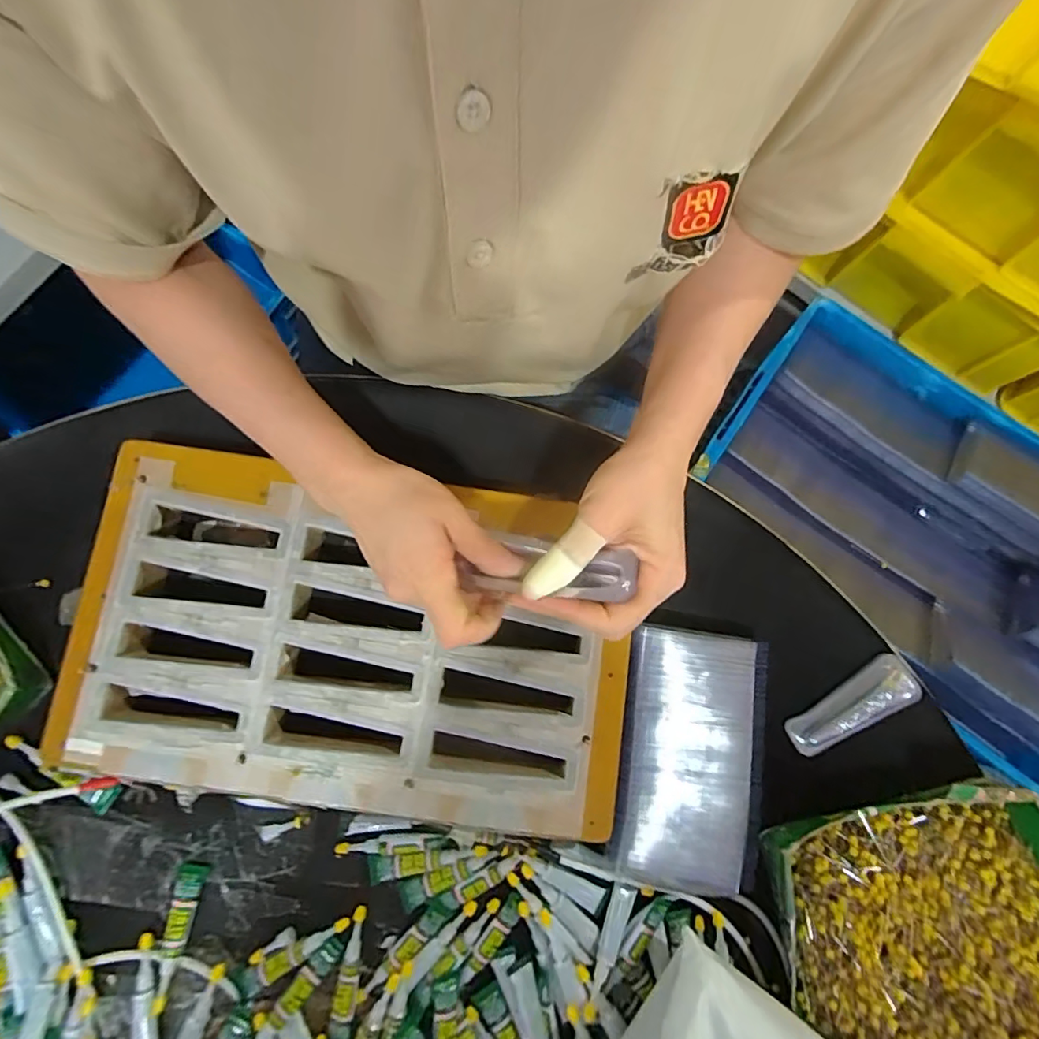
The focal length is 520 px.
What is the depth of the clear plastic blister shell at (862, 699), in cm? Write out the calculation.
Opposite edges: (787, 736), (913, 671)
Actual size ≈ 10.6 cm
Size in the image = √((913 - 787)² + (736 - 671)²) = 142 px
Depth = focal length · actual size / size in the image = 520 · 10.6 / 142 = 38.8 cm
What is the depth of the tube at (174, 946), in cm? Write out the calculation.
Opposite edges: (200, 862), (155, 1013)
Actual size ≈ 10.9 cm
Size in the image = √((200 - 155)² + (1013 - 862)²) = 158 px
Depth = focal length · actual size / size in the image = 520 · 10.9 / 158 = 35.9 cm
